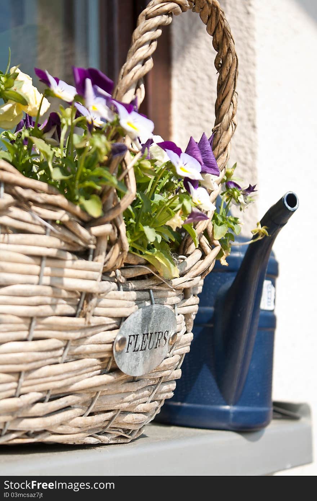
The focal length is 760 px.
**Question:** Determine the physical width of the watering can spout. Give it in millimetres.
**Answer:** 44

**Question:** The watering can spout vs the purple pansy flower at (204, 154), which is nearer the lens?
**Answer:** purple pansy flower

**Question:** How long is the metal oval tag in actual size in millimetres?
**Answer:** 60

